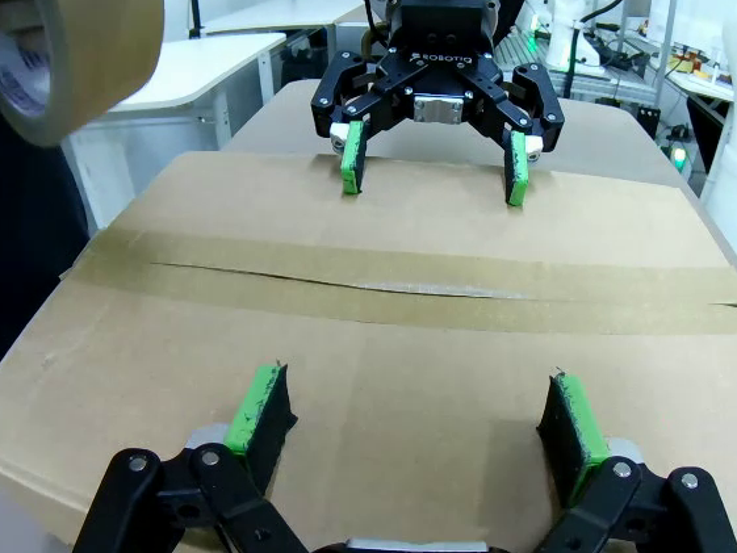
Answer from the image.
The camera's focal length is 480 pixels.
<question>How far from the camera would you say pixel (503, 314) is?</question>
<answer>In camera coordinates, pixel (503, 314) has a depth of 0.172 metres.</answer>
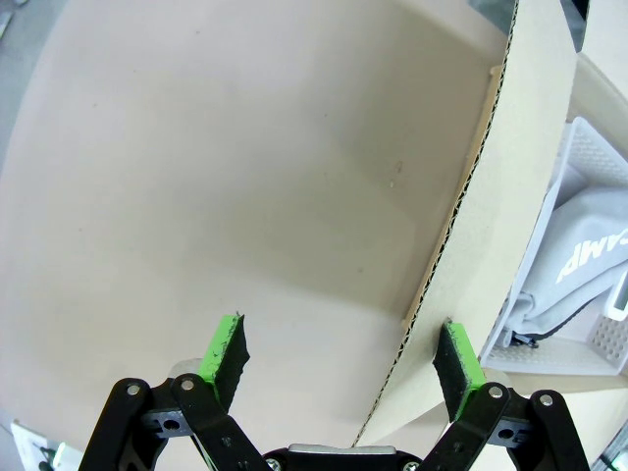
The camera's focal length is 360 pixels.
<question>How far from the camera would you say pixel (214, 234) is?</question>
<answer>In camera coordinates, pixel (214, 234) has a depth of 0.270 metres.</answer>
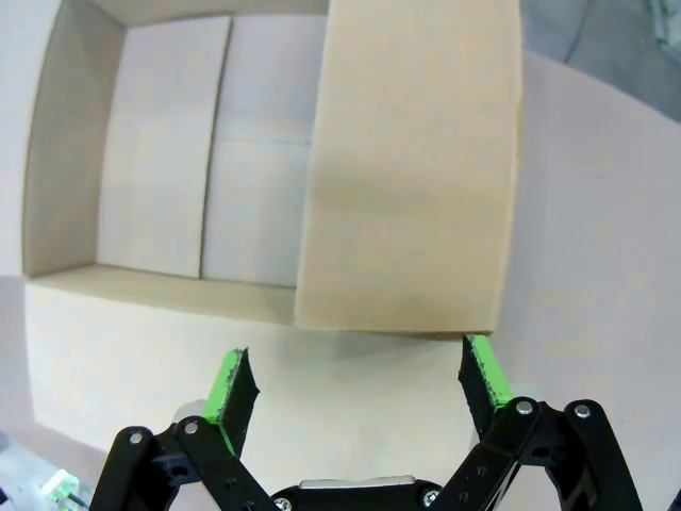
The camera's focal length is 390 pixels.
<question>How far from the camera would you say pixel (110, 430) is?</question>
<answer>In camera coordinates, pixel (110, 430) has a depth of 0.250 metres.</answer>
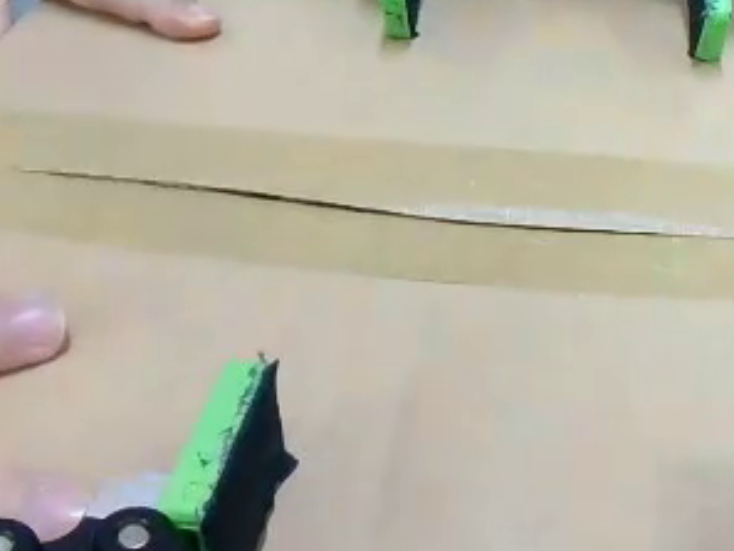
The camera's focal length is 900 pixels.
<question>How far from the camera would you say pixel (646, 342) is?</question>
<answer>In camera coordinates, pixel (646, 342) has a depth of 0.160 metres.</answer>
